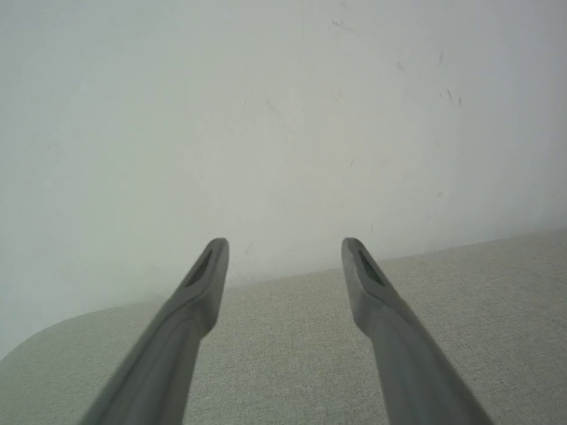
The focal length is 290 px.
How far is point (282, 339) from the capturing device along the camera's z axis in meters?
0.30

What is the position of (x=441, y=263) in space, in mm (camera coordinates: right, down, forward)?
(198, 64, 357)

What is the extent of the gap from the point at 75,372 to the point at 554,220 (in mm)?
778

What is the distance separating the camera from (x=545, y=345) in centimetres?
21.9

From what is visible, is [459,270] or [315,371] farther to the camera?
[459,270]

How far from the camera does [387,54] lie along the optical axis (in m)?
0.39

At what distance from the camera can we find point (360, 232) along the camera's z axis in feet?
1.58

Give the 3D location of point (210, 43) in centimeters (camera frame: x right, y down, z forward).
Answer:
(-9.1, -20.9, 35.5)

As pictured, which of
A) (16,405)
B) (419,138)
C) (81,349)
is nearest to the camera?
(16,405)

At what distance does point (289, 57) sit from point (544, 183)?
1.620 feet

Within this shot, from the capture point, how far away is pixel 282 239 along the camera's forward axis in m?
0.47

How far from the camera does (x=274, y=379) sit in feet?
0.83

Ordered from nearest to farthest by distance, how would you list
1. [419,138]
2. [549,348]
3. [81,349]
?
[549,348]
[81,349]
[419,138]

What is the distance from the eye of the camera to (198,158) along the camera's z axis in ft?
1.33

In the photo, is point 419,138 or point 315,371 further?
point 419,138

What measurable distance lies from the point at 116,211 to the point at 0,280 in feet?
0.77

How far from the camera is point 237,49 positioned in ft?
1.18

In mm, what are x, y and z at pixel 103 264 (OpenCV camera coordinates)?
(-277, 79, 453)

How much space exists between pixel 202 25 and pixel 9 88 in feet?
0.83

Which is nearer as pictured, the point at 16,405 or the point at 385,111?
the point at 16,405

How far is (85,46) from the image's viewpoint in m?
0.34

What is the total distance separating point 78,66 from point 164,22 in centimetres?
12.0

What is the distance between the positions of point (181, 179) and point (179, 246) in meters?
0.11
